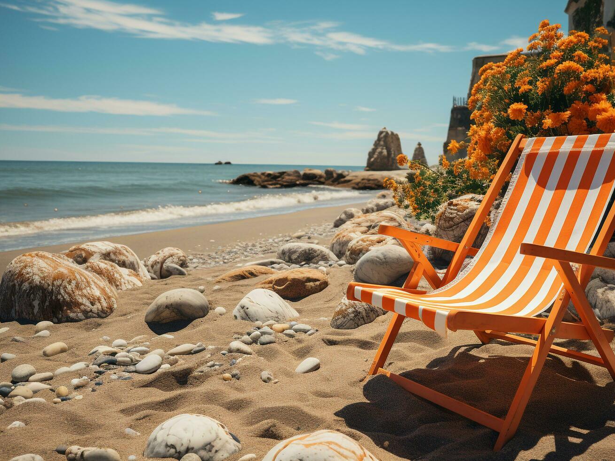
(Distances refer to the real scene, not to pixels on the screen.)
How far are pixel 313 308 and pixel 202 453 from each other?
2018 mm

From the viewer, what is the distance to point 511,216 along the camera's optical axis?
9.37 feet

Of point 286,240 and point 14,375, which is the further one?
point 286,240

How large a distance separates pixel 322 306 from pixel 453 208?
4.80ft

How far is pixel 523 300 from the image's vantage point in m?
2.25

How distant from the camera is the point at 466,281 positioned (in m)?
2.58

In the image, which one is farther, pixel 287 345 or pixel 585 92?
pixel 585 92

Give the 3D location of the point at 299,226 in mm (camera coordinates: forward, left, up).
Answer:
(10220, 174, 74)

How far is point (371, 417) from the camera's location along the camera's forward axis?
208 centimetres

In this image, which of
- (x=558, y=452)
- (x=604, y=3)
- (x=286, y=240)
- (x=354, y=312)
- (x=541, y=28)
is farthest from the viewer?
(x=604, y=3)

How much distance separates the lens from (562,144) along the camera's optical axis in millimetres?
2823

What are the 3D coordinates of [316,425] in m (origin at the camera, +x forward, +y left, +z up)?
(2.00, -0.04, -0.81)

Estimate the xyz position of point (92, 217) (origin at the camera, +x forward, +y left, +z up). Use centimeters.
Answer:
(1228, 541, 32)

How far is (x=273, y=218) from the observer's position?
12.1 meters

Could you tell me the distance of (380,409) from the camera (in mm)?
2132

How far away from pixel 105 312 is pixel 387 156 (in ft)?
127

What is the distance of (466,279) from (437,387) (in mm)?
634

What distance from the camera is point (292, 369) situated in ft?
8.60

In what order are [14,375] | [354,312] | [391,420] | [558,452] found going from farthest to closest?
[354,312] → [14,375] → [391,420] → [558,452]

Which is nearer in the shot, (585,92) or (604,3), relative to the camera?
(585,92)

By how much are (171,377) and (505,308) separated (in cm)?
172

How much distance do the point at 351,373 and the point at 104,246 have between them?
3.81m

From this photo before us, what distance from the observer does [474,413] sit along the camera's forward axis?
75.7 inches
